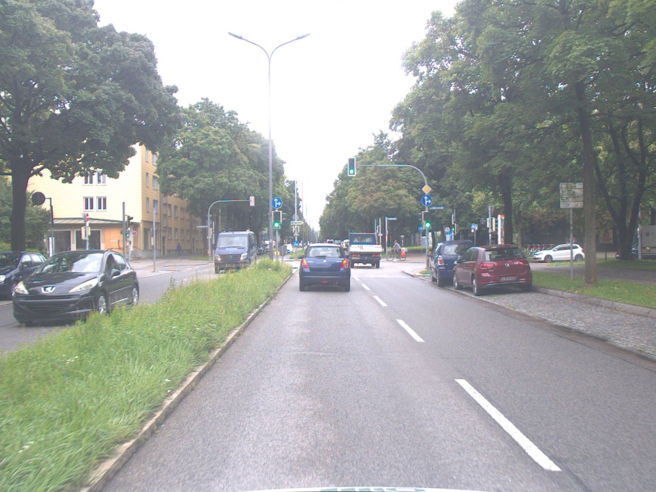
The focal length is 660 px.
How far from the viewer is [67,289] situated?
538 inches

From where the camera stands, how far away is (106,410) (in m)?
4.82

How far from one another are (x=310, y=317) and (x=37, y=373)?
8405 mm

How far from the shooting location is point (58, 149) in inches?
1075

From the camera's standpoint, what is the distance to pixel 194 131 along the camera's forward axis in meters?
69.5

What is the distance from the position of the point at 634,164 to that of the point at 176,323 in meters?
26.6

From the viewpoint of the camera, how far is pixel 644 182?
35.9 m

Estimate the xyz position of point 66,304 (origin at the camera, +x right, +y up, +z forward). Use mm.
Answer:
(-5469, -1164, 13958)

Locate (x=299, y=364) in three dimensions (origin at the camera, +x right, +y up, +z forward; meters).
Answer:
(-0.37, -1.44, 8.50)

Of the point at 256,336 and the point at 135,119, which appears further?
the point at 135,119

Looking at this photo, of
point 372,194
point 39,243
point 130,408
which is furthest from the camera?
point 372,194

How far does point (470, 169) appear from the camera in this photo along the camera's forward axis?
26522mm

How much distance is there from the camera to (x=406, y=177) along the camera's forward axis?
72.7 meters

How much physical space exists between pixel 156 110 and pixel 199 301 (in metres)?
21.8

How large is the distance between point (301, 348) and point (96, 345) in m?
3.39

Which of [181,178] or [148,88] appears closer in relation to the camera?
[148,88]

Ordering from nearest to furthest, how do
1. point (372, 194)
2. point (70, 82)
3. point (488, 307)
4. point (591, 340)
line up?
point (591, 340) < point (488, 307) < point (70, 82) < point (372, 194)

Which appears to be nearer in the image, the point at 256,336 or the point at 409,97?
the point at 256,336

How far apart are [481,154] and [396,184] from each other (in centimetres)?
4522

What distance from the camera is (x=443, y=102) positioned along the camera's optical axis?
27.2 m

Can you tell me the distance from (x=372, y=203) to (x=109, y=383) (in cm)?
6313

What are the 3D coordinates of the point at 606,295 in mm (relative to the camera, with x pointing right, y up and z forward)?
(6952, -1176, 16446)

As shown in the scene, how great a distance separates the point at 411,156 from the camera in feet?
242
